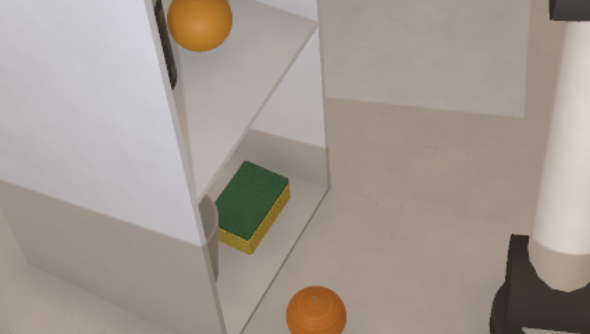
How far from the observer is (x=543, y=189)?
1014mm

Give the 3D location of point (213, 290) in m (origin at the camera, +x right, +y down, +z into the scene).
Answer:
(-0.078, 0.118, 1.079)

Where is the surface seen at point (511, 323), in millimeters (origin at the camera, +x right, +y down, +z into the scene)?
(209, 152, 1103)

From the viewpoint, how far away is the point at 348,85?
1.402 meters

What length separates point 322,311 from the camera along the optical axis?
115.5cm

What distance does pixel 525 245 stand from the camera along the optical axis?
43.05 inches

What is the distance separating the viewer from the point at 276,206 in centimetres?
126.6

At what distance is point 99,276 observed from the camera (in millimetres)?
1194

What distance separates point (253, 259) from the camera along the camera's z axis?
1254mm

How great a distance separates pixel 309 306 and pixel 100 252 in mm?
221

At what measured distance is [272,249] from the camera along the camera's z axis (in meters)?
1.260

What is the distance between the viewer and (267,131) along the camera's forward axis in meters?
1.271

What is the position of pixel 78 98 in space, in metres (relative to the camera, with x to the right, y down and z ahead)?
(-0.176, -0.056, 0.908)
